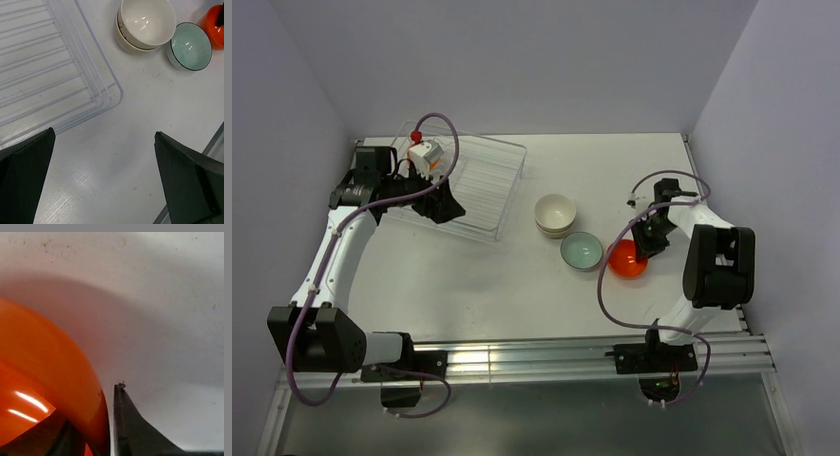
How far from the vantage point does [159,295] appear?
0.438ft

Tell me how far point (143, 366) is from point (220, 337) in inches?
1.49

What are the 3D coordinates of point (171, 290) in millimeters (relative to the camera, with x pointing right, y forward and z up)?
(23, 131, 21)

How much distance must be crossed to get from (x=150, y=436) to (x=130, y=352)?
69 mm

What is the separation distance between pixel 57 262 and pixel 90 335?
0.119 feet

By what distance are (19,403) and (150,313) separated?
0.280 feet

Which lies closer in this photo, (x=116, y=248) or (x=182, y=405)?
(x=116, y=248)

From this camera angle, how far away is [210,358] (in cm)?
14.8

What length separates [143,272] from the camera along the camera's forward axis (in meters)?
0.128

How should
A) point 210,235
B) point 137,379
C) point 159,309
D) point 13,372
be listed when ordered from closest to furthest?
point 13,372 → point 210,235 → point 159,309 → point 137,379

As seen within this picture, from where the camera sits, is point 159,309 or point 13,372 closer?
point 13,372

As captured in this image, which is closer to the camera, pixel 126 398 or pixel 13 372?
pixel 13 372

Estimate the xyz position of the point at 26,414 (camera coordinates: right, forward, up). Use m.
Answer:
(-0.045, 0.175, -0.037)

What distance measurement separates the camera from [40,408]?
17.4 cm

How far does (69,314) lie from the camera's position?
0.147m

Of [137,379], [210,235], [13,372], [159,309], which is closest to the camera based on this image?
[13,372]

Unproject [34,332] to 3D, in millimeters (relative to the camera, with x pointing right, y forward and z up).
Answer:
(-26, 112, 4)

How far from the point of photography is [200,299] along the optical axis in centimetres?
13.1

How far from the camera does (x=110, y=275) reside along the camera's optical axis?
0.434ft

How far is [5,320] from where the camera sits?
10.8 centimetres

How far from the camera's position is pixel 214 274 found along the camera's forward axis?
0.124 meters

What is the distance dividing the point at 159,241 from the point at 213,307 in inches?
1.36

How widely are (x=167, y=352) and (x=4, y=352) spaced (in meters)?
0.077
